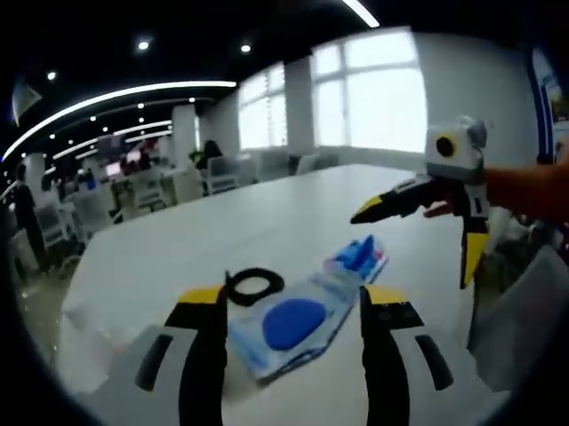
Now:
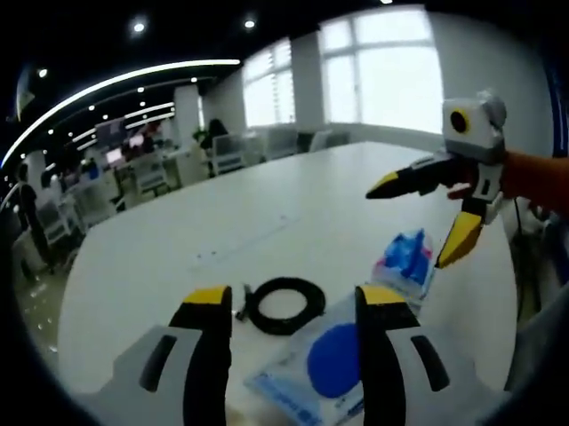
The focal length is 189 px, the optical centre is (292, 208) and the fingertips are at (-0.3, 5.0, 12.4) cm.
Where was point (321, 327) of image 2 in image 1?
[276, 300]
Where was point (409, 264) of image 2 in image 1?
[354, 260]
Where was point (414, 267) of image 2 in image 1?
[362, 264]
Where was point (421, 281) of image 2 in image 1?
[366, 274]
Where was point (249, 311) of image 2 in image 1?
[229, 293]
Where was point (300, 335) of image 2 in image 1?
[257, 305]
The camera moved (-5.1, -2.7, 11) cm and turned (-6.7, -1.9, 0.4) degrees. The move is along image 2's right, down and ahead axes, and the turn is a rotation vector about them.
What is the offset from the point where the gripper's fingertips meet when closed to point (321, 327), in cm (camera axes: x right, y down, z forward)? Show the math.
In image 1: (276, 300)
Lens distortion: too large to triangulate
Depth ≈ 20.1 cm
Right of the camera ≈ 3.6 cm
Down from the camera ≈ 14.9 cm
From the fingertips = (right, down, depth) - fingertips = (3.6, 14.9, 20.1) - (-0.3, 5.0, 12.4) = (3.9, 9.9, 7.7) cm
Would the fingertips close on that exact spot? no
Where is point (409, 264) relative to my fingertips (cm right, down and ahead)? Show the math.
In image 1: (354, 260)
Lens distortion: too large to triangulate
Depth ≈ 25.7 cm
Right of the camera ≈ 19.2 cm
Down from the camera ≈ 9.2 cm
From the fingertips = (right, down, depth) - fingertips = (19.2, 9.2, 25.7) - (-0.3, 5.0, 12.4) = (19.5, 4.2, 13.3) cm
Would the fingertips close on that exact spot? no
